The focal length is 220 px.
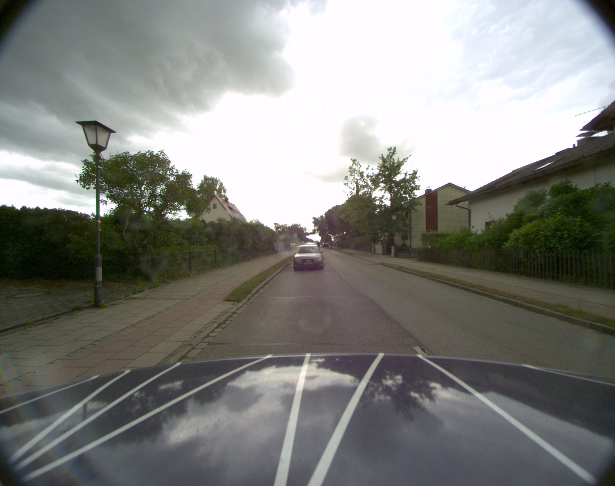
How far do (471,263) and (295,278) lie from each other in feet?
28.9

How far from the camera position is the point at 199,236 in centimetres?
1284

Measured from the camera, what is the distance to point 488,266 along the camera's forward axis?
31.8 ft

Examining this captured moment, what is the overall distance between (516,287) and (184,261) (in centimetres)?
1268

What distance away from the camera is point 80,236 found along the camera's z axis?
7.18 m

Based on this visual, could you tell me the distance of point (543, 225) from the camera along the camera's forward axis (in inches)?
301

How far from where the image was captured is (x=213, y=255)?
12234 mm

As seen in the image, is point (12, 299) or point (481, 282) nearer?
point (12, 299)

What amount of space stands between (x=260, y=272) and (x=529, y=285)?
1094cm

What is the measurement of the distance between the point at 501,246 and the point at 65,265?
17.6 m

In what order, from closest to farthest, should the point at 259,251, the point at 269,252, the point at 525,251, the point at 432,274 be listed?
1. the point at 525,251
2. the point at 432,274
3. the point at 259,251
4. the point at 269,252

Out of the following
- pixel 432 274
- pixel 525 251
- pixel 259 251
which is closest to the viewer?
pixel 525 251

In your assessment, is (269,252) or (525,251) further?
(269,252)

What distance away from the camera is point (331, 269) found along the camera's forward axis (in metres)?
13.4

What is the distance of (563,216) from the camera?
25.3 feet

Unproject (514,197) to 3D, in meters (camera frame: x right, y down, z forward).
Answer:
(12.63, -2.91, 13.24)

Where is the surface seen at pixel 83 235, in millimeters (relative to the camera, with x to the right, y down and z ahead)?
(-8332, -349, 8004)

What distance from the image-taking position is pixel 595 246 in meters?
6.52

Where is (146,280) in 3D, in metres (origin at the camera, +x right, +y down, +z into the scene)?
(-5.76, 1.26, 7.67)

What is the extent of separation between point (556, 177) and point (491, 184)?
6862mm

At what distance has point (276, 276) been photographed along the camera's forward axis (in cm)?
1064

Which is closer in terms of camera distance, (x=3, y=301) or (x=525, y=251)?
(x=3, y=301)

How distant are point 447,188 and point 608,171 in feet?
63.3
